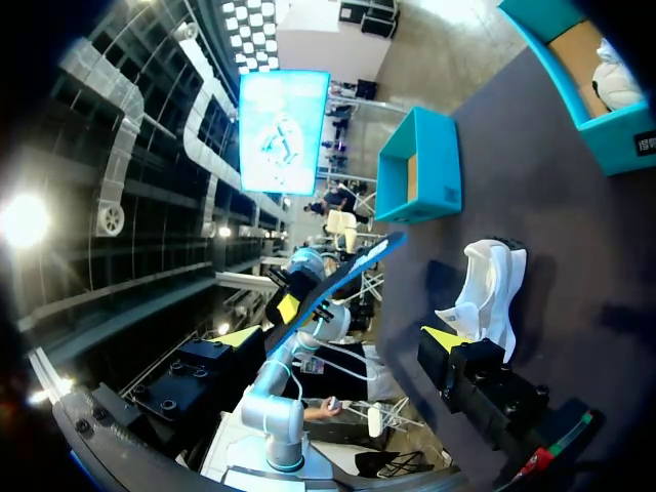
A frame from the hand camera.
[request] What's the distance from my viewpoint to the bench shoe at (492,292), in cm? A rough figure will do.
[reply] 28 centimeters or so.
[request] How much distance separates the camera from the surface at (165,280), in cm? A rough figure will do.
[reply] Its depth is about 372 centimeters.
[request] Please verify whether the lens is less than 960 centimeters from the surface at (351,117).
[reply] Yes
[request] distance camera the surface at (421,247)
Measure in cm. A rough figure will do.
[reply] I'd estimate 73 centimeters.
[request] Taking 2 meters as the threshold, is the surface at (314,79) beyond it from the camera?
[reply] No
